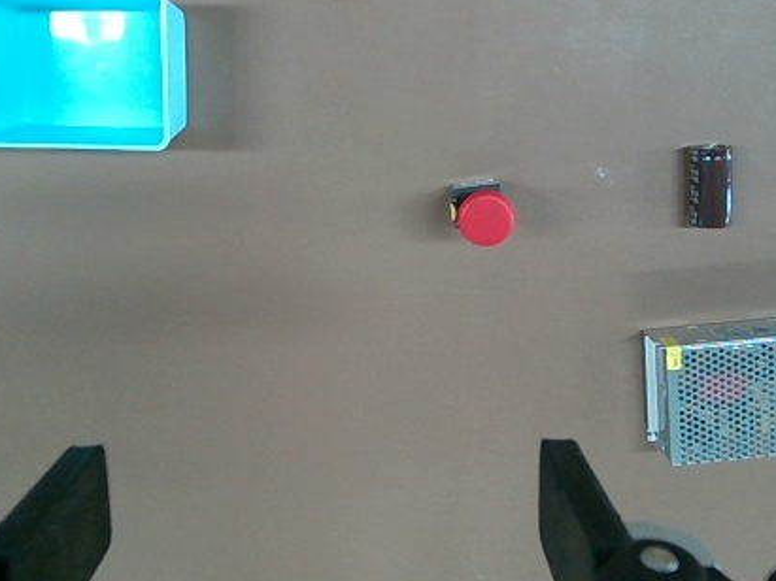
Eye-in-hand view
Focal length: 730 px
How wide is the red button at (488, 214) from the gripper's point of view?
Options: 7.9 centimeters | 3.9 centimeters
3.9 centimeters

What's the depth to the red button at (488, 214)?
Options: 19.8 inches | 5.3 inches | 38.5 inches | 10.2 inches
19.8 inches

